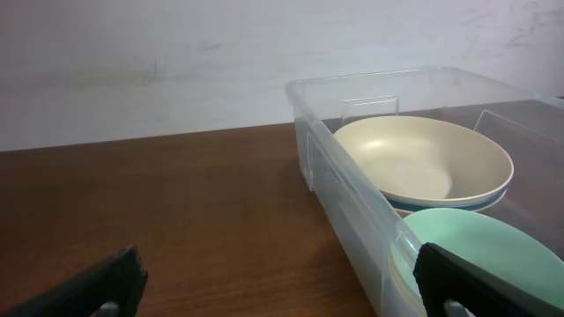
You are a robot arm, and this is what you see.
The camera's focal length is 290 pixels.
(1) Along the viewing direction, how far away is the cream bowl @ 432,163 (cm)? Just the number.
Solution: 39.7
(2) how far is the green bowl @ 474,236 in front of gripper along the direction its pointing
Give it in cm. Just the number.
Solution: 12.6
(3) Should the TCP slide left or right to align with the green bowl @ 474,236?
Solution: right
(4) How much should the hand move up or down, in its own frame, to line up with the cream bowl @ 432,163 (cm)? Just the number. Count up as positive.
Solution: -10.7
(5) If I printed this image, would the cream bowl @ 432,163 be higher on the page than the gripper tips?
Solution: yes
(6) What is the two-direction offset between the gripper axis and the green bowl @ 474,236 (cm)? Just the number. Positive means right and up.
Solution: (17.2, -10.0)
